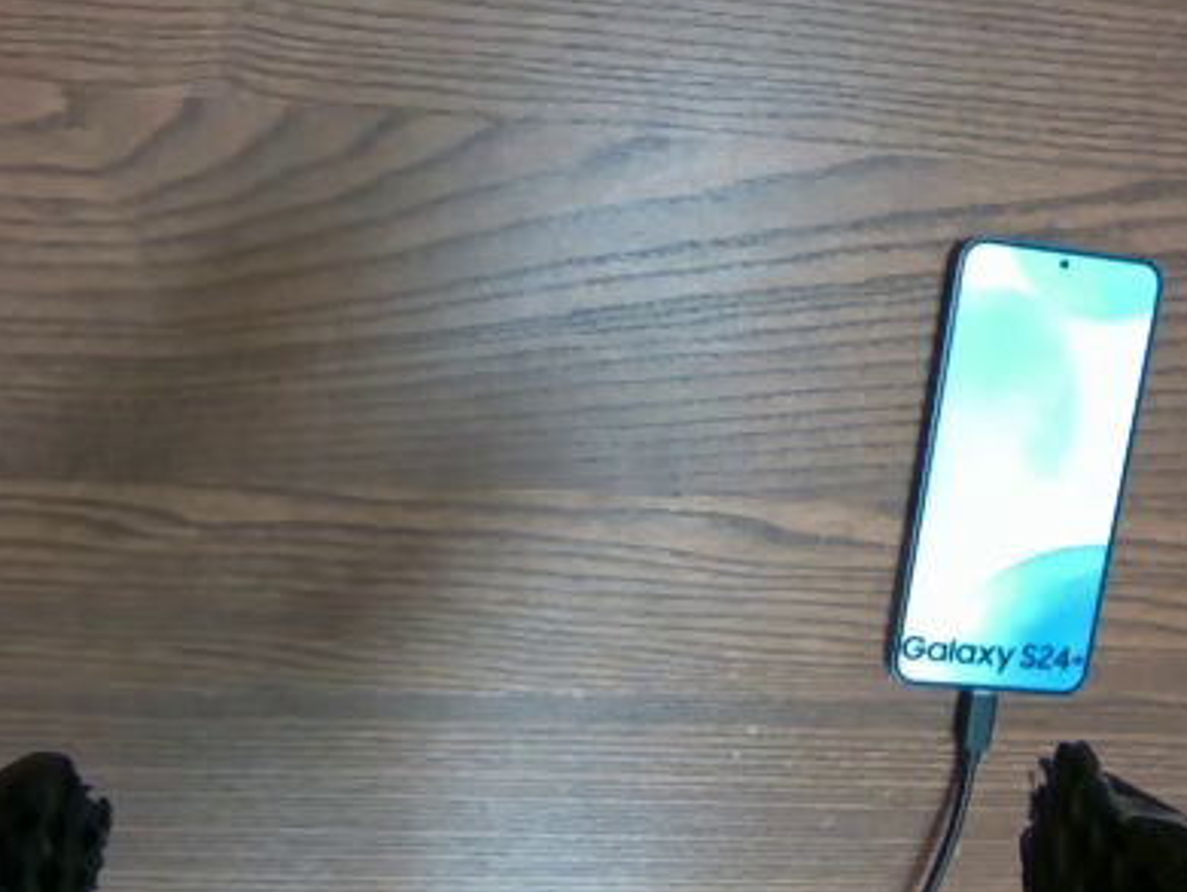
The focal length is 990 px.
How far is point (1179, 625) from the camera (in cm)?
37.2
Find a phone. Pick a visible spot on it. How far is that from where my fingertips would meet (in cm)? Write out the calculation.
Where the fingertips would meet: at (564, 811), depth ≈ 9.5 cm
Phone: at (1048, 309), depth ≈ 33.6 cm
Ahead = object depth - fingertip depth = 33.6 - 9.5 = 24.1 cm
Right of the fingertips ≈ 16.3 cm
Down from the fingertips ≈ -8.6 cm
Straight-line distance = sqrt(ahead^2 + right^2 + down^2) = sqrt(24.1^2 + 16.3^2 + (-8.6)^2) = 30.3 cm
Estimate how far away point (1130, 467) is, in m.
0.359
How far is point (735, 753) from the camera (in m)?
0.358
